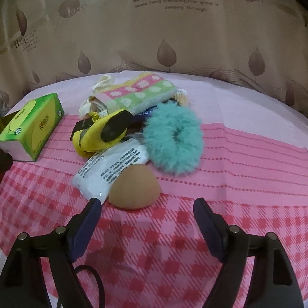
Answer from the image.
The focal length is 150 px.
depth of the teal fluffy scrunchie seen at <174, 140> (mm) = 163
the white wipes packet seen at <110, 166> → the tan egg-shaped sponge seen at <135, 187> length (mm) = 46
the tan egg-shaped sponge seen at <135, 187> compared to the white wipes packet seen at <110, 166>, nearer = tan egg-shaped sponge
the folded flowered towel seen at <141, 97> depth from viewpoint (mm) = 181
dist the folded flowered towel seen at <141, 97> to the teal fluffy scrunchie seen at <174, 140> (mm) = 72
